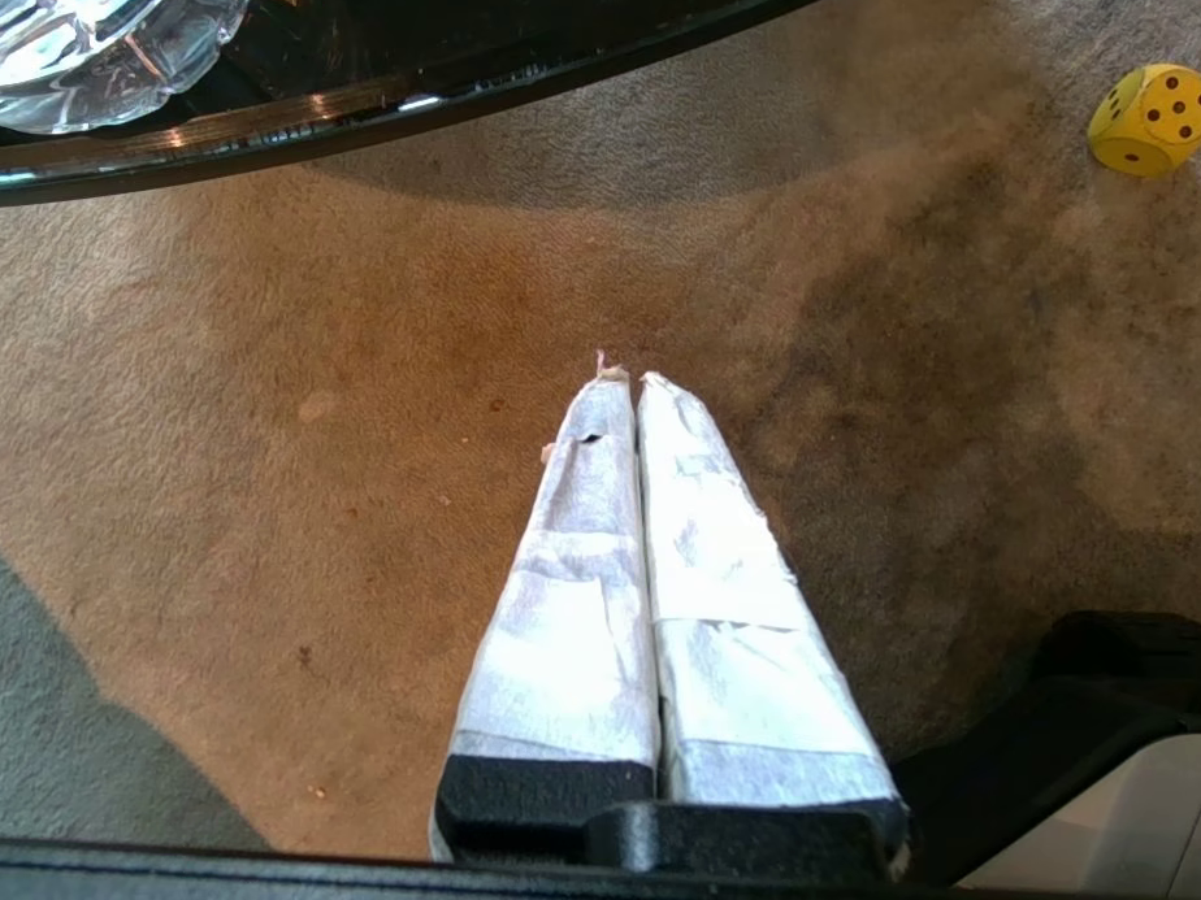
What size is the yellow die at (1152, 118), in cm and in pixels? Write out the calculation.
Physical span ~ 6.6 cm
Edge pixels: (1117, 84), (1190, 156)
Span in pixels = sqrt((1190 - 1117)**2 + (156 - 84)**2) = 103 px
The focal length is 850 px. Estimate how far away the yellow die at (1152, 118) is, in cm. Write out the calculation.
Depth = focal length * physical span / span in pixels = 850 * 6.6 / 103 = 54.5 cm
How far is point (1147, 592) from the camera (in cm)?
58.6
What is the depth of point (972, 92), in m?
0.580
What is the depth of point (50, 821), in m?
0.605
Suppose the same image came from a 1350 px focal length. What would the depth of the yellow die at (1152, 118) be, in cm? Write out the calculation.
Depth = focal length * physical span / span in pixels = 1350 * 6.6 / 103 = 86.5 cm
